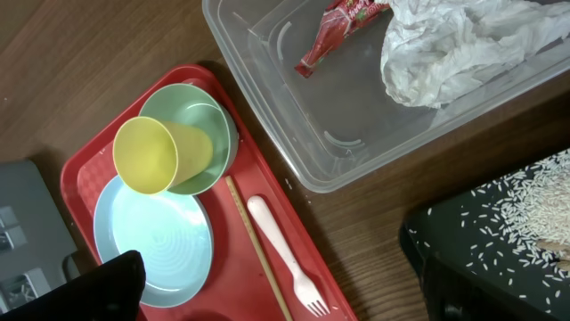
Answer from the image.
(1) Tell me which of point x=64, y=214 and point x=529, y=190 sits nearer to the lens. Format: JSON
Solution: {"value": "point x=529, y=190"}
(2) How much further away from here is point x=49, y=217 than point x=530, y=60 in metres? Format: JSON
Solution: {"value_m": 0.197}
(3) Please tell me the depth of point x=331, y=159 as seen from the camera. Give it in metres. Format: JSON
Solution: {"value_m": 0.307}
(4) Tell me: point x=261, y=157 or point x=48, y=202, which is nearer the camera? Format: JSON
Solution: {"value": "point x=261, y=157"}
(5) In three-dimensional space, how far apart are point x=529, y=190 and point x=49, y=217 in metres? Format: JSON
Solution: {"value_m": 0.600}
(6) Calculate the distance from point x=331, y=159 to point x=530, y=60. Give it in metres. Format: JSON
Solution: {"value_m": 0.185}
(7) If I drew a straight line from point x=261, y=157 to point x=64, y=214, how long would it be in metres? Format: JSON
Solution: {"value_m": 0.347}
